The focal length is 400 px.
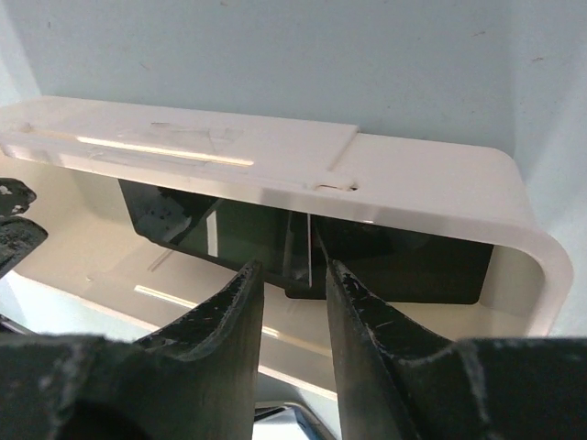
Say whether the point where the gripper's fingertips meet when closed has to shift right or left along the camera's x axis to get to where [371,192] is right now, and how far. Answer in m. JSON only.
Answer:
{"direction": "right", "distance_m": 0.022}

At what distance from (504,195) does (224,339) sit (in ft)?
0.28

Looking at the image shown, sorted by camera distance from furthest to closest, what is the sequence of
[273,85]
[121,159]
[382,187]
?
1. [273,85]
2. [121,159]
3. [382,187]

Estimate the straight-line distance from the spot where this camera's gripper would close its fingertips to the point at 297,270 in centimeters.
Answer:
3.5

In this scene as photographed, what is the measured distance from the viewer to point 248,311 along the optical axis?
9.7cm

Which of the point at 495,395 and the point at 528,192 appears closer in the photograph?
the point at 495,395

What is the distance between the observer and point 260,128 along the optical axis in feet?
0.52

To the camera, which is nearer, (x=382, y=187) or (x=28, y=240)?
(x=382, y=187)

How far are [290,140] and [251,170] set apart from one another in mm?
28

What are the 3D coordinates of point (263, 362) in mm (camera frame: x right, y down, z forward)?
(-13, 62, 172)

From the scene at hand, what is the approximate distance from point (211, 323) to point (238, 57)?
0.12m

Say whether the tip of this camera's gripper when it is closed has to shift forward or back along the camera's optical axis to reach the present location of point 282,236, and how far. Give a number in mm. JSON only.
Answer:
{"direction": "forward", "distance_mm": 30}

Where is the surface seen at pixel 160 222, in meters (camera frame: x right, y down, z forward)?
(-0.067, 0.001, 0.198)

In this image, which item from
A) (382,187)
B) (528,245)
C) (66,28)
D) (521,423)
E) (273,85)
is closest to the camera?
(521,423)

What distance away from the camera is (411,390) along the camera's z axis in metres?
0.05

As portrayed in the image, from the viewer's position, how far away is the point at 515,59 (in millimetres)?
123

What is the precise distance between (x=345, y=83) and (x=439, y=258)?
0.267ft

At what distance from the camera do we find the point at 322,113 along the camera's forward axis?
0.16 metres

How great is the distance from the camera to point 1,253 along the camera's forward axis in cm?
14.9

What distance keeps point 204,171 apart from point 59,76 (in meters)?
0.15

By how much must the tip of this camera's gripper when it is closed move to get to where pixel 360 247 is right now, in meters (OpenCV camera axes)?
(0.029, -0.006, 0.021)

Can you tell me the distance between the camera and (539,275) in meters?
0.10

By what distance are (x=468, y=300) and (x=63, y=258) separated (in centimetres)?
22.7

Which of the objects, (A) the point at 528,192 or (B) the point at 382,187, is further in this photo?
(A) the point at 528,192

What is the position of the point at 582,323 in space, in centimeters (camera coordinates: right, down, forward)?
(12.1, 4.3, 16.3)

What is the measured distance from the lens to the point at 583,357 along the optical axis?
0.110ft

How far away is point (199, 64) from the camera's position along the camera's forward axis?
0.17 meters
